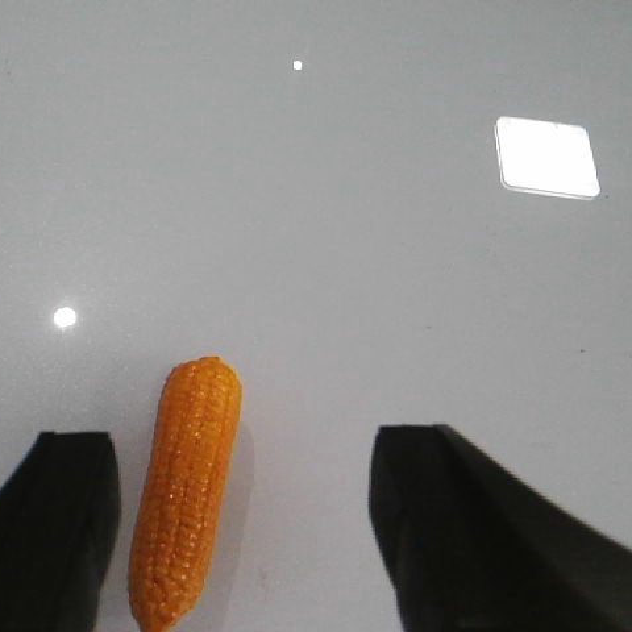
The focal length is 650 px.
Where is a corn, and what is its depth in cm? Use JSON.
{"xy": [202, 394], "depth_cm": 33.5}
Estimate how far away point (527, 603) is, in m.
0.072
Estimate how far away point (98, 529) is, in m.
0.095
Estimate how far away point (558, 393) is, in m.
0.399
